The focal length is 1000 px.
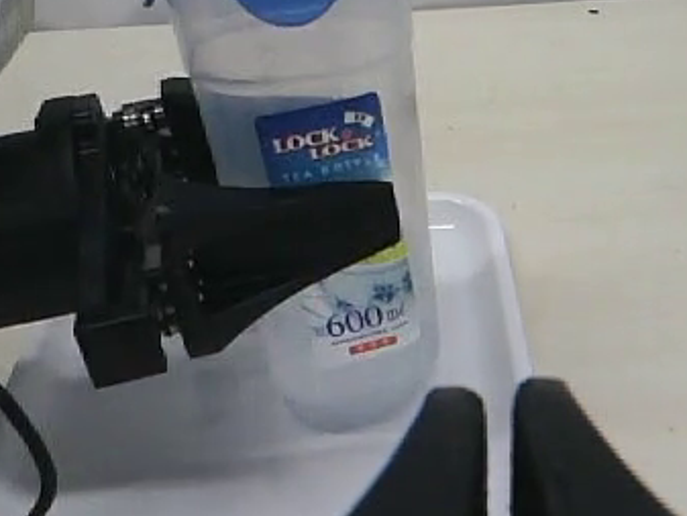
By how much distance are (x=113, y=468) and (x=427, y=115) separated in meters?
0.273

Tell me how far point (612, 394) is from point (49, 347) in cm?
22.1

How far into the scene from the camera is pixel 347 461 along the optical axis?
35.7cm

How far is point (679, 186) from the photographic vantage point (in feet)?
1.554

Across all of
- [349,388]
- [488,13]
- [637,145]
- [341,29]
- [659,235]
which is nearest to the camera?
[341,29]

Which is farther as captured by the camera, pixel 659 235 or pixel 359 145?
pixel 659 235

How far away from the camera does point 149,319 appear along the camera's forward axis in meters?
0.278

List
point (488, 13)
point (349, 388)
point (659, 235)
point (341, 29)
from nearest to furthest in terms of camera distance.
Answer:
point (341, 29) → point (349, 388) → point (659, 235) → point (488, 13)

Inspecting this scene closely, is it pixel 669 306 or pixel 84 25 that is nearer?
pixel 669 306

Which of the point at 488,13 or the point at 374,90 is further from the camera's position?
the point at 488,13

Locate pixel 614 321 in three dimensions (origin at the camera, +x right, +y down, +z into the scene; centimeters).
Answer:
(11.0, 2.6, 40.0)

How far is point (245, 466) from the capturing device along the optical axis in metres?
0.362

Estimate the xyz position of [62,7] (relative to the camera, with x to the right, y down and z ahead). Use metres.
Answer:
(-0.187, -0.169, 0.699)

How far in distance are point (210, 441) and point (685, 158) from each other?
0.278 m

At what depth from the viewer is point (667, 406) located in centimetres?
35.9

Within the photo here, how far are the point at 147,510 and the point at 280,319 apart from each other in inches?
3.09

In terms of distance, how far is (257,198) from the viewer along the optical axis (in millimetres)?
282

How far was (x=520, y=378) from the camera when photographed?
1.193 ft

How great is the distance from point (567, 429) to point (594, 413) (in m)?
0.274

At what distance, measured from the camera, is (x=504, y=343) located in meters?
0.384

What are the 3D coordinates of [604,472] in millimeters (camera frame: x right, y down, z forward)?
(24, 19, 90)

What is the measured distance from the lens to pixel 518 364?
37.0 cm

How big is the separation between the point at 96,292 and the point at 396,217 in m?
0.084
